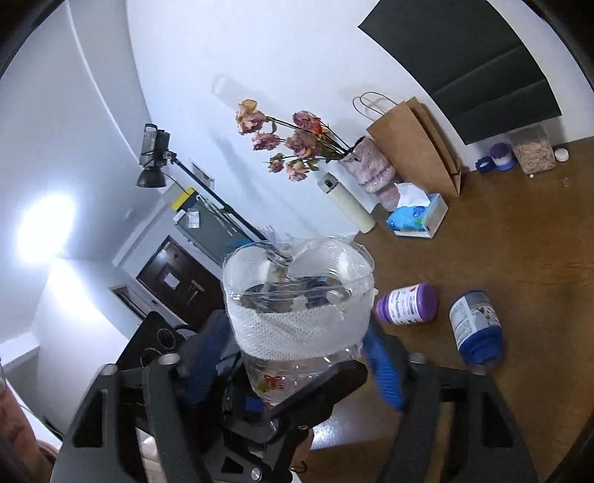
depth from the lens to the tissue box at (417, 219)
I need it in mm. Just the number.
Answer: 447
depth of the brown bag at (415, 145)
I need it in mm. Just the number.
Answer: 460
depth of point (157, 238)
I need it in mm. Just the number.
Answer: 3977
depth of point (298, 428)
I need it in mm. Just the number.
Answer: 82
